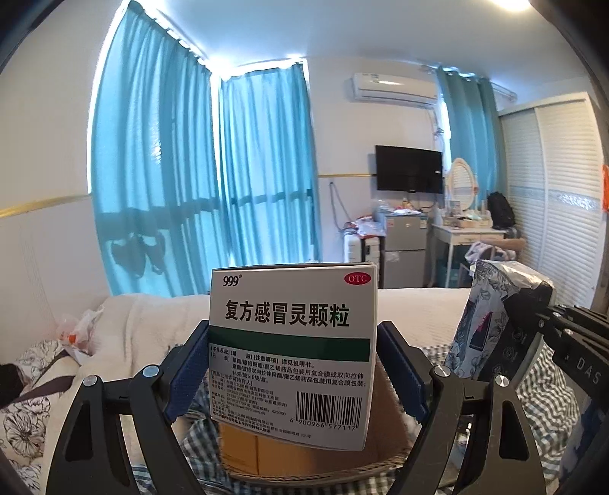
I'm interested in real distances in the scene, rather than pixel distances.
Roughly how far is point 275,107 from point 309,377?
7.937ft

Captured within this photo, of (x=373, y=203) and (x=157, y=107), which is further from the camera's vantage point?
(x=373, y=203)

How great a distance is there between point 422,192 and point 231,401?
236.5 centimetres

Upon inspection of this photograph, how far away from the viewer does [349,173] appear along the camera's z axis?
79.04 inches

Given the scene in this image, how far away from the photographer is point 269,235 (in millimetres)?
2301

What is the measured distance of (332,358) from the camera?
76 mm

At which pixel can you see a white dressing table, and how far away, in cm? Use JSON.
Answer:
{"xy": [464, 232], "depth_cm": 162.9}

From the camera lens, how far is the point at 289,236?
90.23 inches

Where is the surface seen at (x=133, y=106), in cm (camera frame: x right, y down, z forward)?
(-83.3, -79.8, 78.6)

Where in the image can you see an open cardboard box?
[244,453]

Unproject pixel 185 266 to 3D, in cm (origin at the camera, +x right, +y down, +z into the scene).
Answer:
(-70.7, 3.2, 138.6)

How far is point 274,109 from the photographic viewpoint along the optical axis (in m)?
1.935

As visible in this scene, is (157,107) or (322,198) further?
(322,198)

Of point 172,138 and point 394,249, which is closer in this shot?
point 172,138

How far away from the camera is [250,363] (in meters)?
0.085

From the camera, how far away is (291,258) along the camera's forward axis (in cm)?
234.8

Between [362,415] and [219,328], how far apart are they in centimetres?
6.7

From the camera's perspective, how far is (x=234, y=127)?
1.996 meters

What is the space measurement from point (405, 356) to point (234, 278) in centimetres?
7.5

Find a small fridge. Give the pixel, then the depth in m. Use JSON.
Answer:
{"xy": [405, 244], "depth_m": 1.777}

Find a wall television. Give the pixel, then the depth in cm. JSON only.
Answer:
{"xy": [409, 168], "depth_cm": 187.0}
